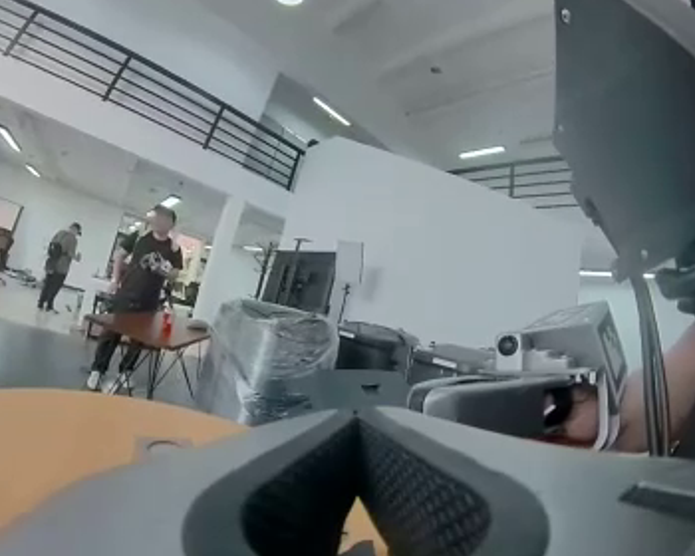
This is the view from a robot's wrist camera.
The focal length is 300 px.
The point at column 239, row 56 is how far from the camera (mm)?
~5001 mm.

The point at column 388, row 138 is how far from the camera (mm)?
~7759 mm.

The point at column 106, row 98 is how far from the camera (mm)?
~3489 mm.

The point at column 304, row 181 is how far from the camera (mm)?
~5771 mm.

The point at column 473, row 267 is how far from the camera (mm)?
~3051 mm.

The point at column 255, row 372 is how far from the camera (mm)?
~1754 mm.

